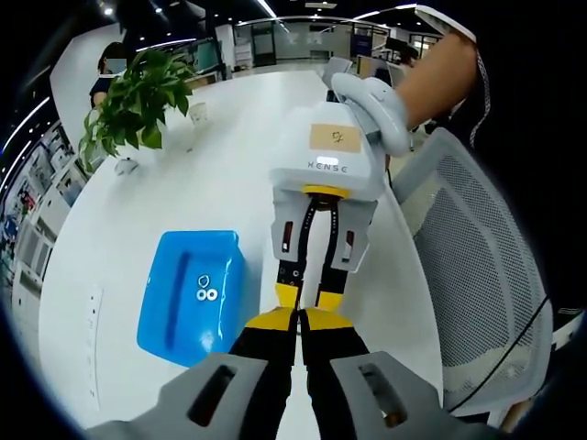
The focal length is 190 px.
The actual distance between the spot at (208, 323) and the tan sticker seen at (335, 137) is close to 244 mm.
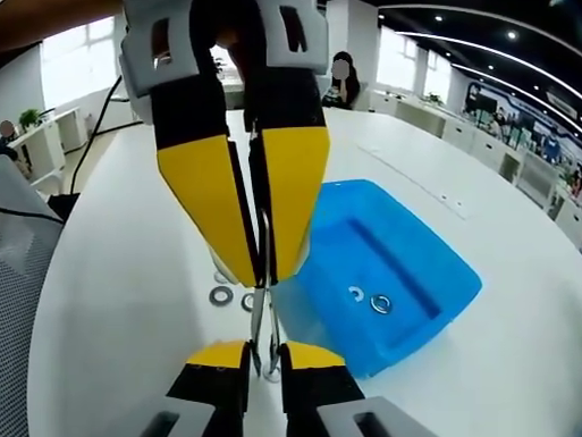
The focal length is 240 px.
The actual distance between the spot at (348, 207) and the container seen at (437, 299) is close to 137 mm.
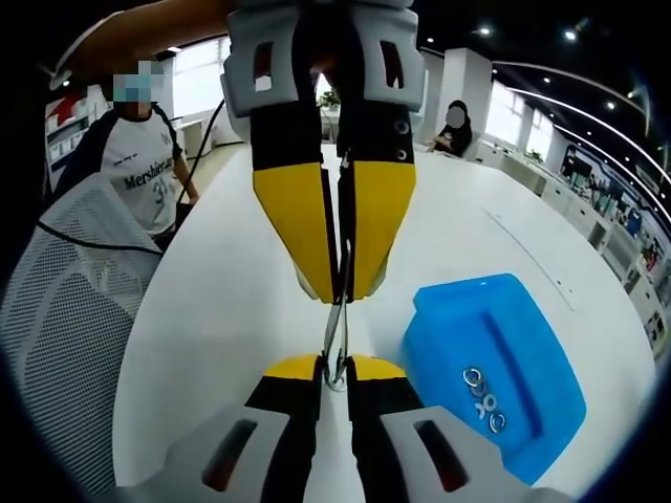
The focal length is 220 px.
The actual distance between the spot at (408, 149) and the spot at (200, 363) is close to 192 mm.
